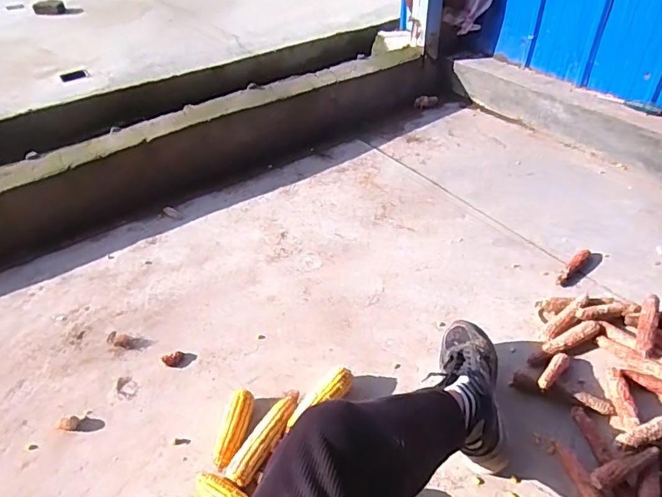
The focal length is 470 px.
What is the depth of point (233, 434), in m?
0.820
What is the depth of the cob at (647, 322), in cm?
95.6
